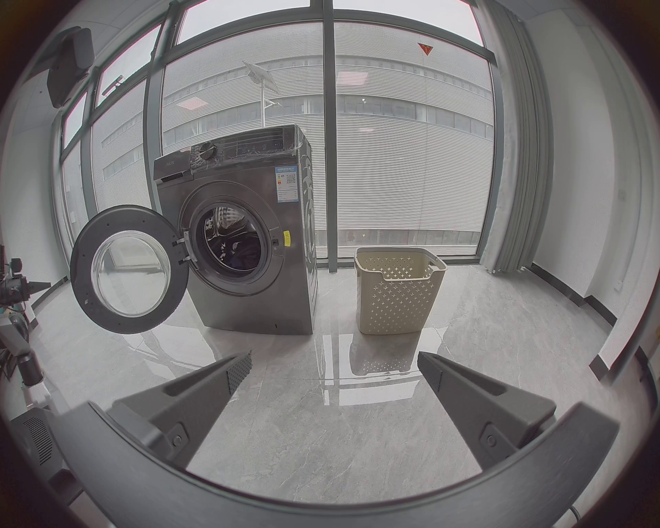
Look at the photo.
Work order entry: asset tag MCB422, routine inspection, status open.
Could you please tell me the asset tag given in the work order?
The asset tag is MCB422.

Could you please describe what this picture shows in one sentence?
A dark grey front-loading washing machine with its door open stands beside a beige perforated basket on a shiny tiled floor, in front of large windows, with gripper jaws in the foreground.

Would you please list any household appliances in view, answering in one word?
Washer

For the basket at (399, 289) and the point at (269, 420), whose distance to the camera is larger?
the basket at (399, 289)

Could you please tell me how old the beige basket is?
I'm sorry, but I can't tell the basket's age from the photo.

Give an estimate of the distance between the point at (386, 327) and the basket at (399, 289). A rough figure will do.
215 mm

